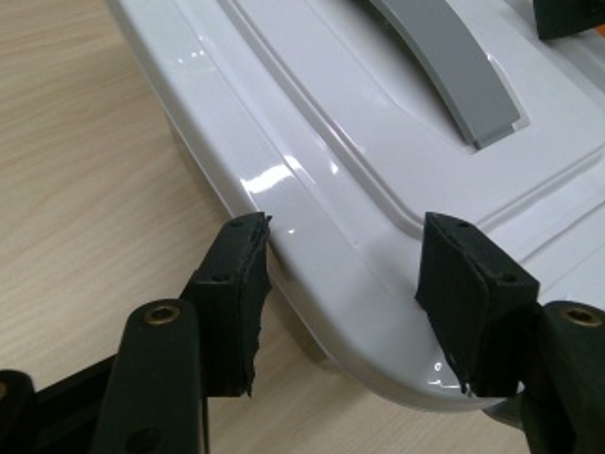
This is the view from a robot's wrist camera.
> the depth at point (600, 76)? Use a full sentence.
From the viewpoint of this photo, point (600, 76) is 6.8 inches away.
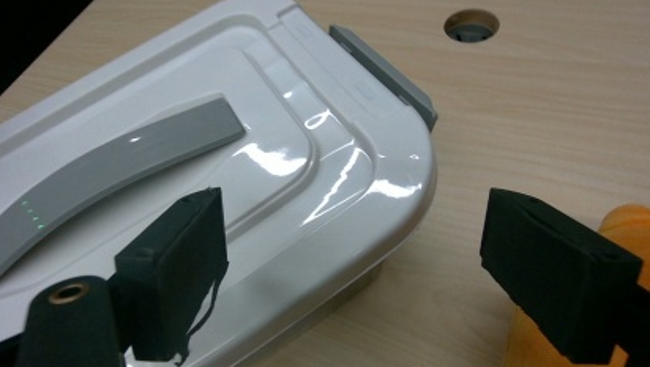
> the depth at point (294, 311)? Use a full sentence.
From the viewpoint of this photo, point (294, 311) is 4.9 inches away.
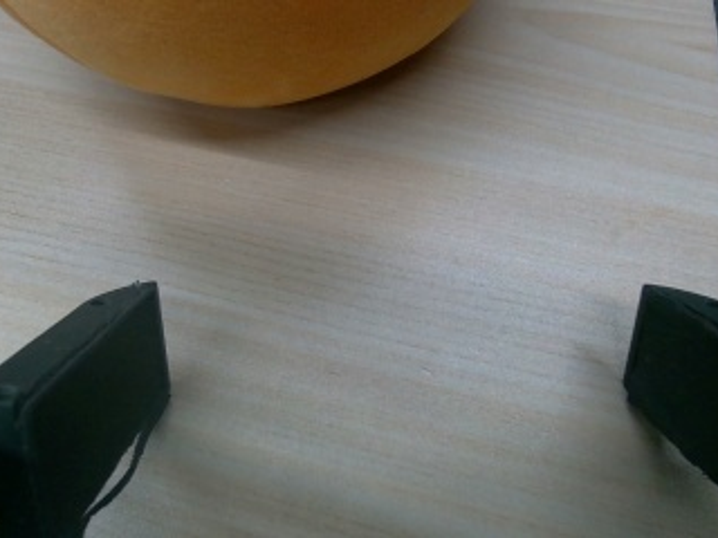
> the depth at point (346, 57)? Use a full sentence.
From the viewpoint of this photo, point (346, 57) is 4.0 inches away.
